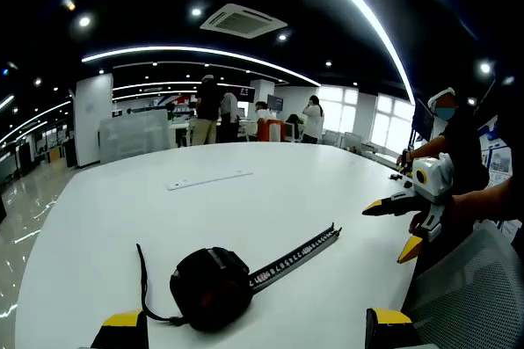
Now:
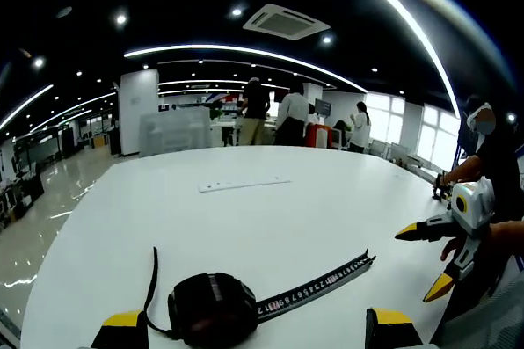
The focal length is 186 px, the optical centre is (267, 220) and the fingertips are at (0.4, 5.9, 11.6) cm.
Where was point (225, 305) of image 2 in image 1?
[228, 273]
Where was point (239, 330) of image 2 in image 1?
[238, 302]
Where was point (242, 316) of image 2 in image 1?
[241, 284]
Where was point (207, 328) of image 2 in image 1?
[211, 303]
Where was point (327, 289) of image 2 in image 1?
[304, 259]
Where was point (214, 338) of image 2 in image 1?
[217, 313]
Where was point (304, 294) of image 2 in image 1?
[286, 265]
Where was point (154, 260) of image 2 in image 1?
[139, 257]
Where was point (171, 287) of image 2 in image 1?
[170, 271]
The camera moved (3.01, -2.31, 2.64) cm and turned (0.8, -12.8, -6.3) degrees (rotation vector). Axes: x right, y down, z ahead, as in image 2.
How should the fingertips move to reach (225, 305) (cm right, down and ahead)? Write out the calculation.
In image 1: (228, 273)
Lens distortion: small
Without the rotation = (228, 273) rotated by (-0.8, 12.8, 6.3) degrees = (264, 272)
Shift in x = 264 - 225 = 39 px
Pixels from centre = 264 - 267 = -3 px
Depth = (focal length * move right - pixels from centre * move ahead) / shift = (186 * 3.01 - (-3) * 2.64) / 39 = (559.86 - (-7.92)) / 39 = 567.78 / 39 = 14.6 cm
Right of the camera: about -3.6 cm
Down from the camera: about 7.3 cm
From the fingertips = (right, down, depth) - fingertips = (-3.6, 7.3, 14.6) - (0.4, 5.9, 11.6) = (-4.0, 1.4, 3.0) cm
Between the fingers? no
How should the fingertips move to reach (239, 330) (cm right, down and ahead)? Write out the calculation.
In image 1: (238, 302)
Lens distortion: significant, but it mostly cancels in the depth
Without the rotation = (238, 302) rotated by (-0.8, 12.8, 6.3) degrees = (271, 302)
Shift in x = 271 - 239 = 32 px
Pixels from centre = 271 - 267 = 4 px
Depth = (focal length * move right - pixels from centre * move ahead) / shift = (186 * 3.01 - 4 * 2.64) / 32 = (559.86 - 10.56) / 32 = 549.3 / 32 = 17.2 cm
Right of the camera: about -3.0 cm
Down from the camera: about 11.7 cm
From the fingertips = (right, down, depth) - fingertips = (-3.0, 11.7, 17.2) - (0.4, 5.9, 11.6) = (-3.4, 5.8, 5.6) cm
Between the fingers? no
